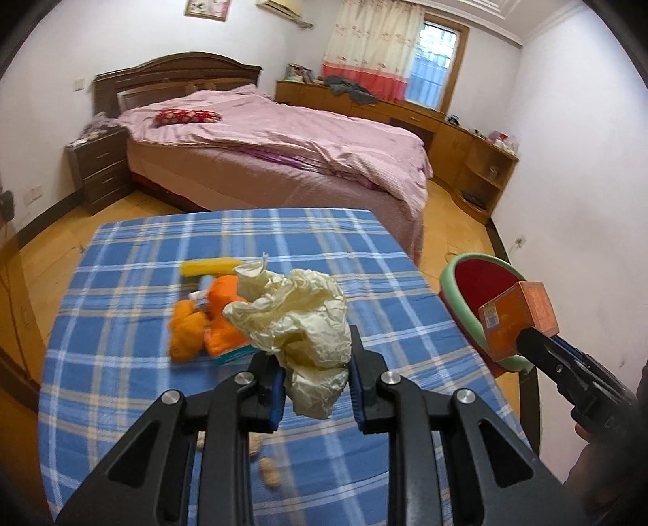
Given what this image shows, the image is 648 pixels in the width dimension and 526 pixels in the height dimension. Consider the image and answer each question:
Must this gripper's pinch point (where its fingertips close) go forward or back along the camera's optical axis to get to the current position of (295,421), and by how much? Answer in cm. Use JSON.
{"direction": "forward", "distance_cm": 6.2}

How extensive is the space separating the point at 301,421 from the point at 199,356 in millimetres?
119

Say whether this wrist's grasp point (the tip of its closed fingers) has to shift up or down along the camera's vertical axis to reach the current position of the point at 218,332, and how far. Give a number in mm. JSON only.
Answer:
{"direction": "down", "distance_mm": 24}

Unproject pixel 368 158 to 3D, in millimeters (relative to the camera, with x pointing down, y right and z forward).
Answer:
(-403, 176, 848)

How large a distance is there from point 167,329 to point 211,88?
260.6 centimetres

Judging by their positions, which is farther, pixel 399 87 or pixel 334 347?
pixel 399 87

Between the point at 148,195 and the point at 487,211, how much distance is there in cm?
303.1

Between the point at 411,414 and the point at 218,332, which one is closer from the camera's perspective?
the point at 411,414

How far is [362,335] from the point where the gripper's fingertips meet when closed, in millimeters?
161

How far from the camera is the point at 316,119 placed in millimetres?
1645

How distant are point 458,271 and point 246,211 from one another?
0.41 meters

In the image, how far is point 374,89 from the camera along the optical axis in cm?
265.4

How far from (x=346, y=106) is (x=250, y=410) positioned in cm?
340.5

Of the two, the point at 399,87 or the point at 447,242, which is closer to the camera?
the point at 447,242

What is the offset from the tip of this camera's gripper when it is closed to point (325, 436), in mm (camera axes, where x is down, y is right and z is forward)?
(116, 4, 55)

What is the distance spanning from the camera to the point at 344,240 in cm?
41.8

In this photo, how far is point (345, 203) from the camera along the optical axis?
2.936 feet

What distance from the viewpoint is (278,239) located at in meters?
0.39

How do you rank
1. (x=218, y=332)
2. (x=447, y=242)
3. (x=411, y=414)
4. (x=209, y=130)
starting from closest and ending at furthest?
(x=411, y=414)
(x=218, y=332)
(x=209, y=130)
(x=447, y=242)

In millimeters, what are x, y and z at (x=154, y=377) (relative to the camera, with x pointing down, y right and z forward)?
(109, -165, 189)

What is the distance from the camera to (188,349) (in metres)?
0.20

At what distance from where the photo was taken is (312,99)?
2.80 m

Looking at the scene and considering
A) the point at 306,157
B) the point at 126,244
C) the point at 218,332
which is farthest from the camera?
the point at 306,157

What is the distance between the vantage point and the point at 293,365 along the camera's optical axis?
8.2 centimetres

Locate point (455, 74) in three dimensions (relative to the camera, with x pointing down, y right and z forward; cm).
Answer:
(-254.7, 176.6, 216.5)

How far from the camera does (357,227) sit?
1.501 ft

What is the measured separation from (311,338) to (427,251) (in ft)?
5.29
